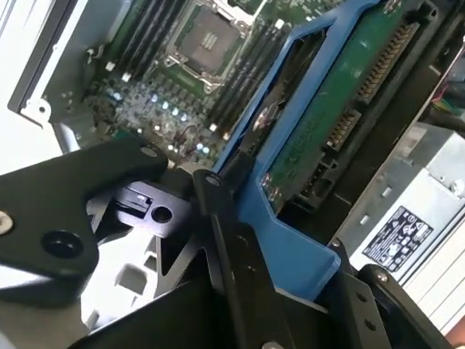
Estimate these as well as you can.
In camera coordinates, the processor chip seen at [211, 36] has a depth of 43.2 cm.
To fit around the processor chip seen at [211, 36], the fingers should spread 6.0 cm.
